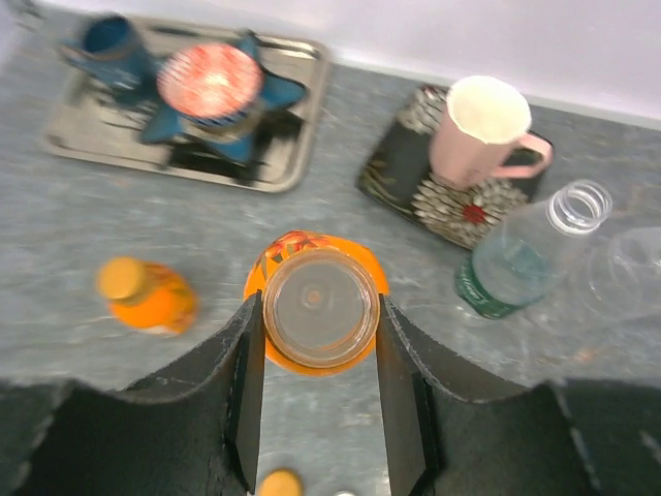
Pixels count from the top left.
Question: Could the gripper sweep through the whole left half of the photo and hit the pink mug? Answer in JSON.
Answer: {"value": "no"}

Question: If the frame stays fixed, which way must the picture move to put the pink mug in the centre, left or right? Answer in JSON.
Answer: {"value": "left"}

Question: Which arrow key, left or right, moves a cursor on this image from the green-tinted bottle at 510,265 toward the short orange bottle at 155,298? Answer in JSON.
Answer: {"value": "left"}

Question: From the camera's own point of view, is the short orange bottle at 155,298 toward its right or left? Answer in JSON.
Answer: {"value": "left"}

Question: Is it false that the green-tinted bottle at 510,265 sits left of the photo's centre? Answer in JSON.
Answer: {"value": "yes"}

